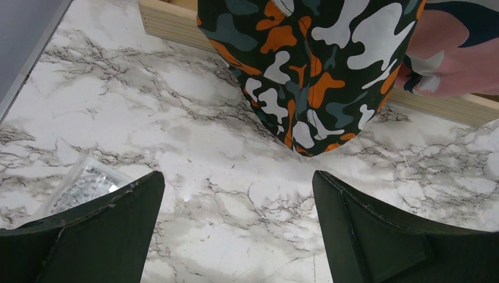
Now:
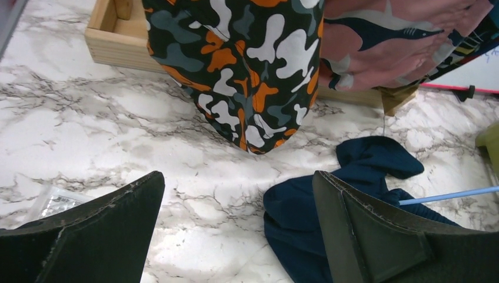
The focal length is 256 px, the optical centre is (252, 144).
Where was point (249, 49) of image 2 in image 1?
[315, 29]
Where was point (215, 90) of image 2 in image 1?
[265, 75]
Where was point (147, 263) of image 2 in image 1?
[168, 254]
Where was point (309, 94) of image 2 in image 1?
[382, 93]
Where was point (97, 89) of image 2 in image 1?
[144, 62]
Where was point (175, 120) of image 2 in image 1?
[218, 104]
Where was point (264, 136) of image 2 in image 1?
[315, 136]
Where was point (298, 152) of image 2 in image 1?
[349, 159]
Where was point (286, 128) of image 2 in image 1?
[344, 131]
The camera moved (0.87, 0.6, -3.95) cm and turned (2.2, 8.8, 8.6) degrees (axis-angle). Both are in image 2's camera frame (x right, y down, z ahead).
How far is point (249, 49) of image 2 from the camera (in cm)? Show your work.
Match in image 1: (315, 29)
Lens distortion: small
Without the rotation = (315, 29) rotated by (-2.2, -8.8, -8.6) degrees = (258, 38)
Disparity in y = 38 - 49 = -11 px
Pixels from centre = 38 - 144 = -106 px
Depth = (focal length · move down - pixels from centre · move ahead) / disparity = (256 · 0.6 - (-106) · (-3.95)) / (-11) = (153.6 - 418.7) / (-11) = -265.1 / (-11) = 24.1 cm
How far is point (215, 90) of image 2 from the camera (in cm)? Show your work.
Match in image 1: (265, 75)
Lens distortion: small
Without the rotation = (265, 75) rotated by (-2.2, -8.8, -8.6) degrees = (216, 87)
Disparity in y = 87 - 90 = -3 px, too small to triangulate
Estimated depth ≈ 31.4 cm
